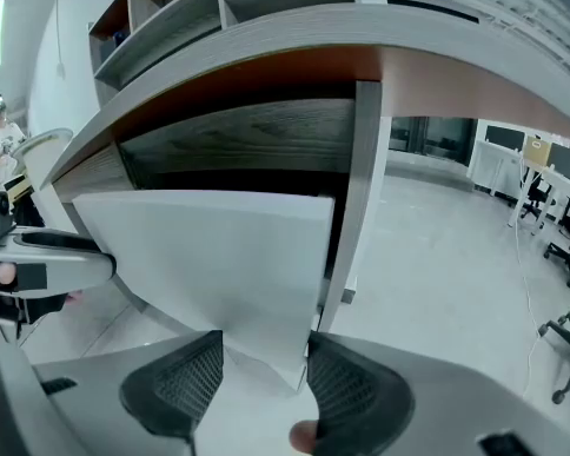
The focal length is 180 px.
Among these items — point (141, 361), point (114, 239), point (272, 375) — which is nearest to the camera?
point (141, 361)

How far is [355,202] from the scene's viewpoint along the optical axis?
94mm

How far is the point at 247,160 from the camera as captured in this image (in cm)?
12.1

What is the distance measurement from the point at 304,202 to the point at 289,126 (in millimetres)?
58

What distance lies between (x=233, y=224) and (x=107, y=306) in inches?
41.52

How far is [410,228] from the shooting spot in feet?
4.063

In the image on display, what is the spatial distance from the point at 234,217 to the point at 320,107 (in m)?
0.068

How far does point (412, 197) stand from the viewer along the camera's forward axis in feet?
5.689

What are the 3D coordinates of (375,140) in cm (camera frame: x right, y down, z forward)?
(4.1, -4.0, 7.5)

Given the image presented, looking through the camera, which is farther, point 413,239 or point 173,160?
point 413,239

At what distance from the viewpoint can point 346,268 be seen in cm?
11.8

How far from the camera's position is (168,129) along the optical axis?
0.107 m

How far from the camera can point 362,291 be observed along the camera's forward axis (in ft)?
2.558

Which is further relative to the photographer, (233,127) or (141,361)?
(233,127)

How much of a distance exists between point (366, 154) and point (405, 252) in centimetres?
117.5

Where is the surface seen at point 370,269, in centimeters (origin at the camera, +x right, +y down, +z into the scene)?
(45.9, 21.1, 90.1)

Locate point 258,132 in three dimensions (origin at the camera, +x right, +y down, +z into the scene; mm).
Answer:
(-15, -57, 100)

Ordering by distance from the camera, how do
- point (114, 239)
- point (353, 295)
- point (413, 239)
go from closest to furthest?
1. point (114, 239)
2. point (353, 295)
3. point (413, 239)

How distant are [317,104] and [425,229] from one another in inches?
61.68

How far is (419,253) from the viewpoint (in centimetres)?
98.8

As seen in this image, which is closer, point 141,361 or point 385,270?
point 141,361

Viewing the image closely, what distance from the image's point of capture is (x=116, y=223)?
0.288 feet

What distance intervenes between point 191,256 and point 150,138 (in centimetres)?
11.7
